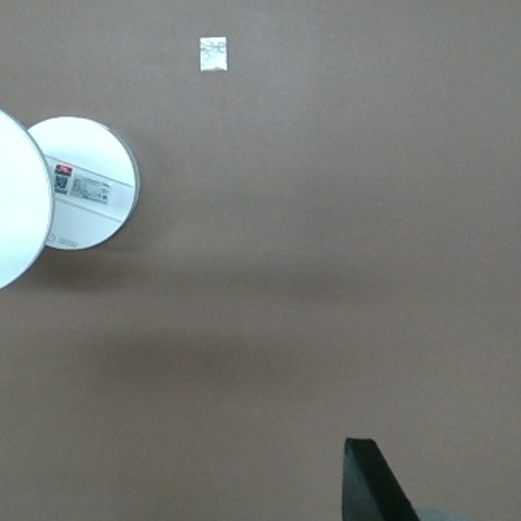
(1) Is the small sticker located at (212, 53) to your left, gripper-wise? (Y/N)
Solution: N
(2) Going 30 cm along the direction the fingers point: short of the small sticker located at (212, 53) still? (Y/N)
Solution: Y
